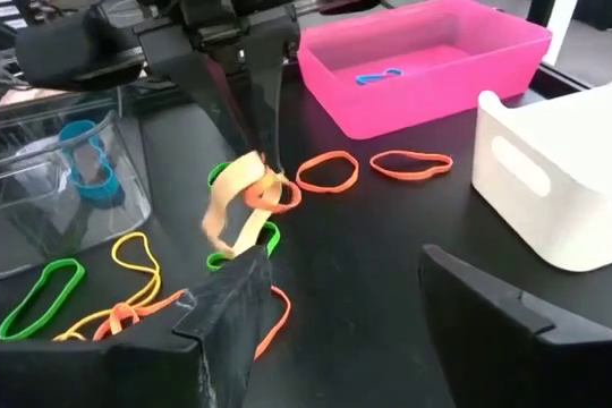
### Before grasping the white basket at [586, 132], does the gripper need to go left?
No

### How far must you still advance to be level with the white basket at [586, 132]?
23.4 centimetres

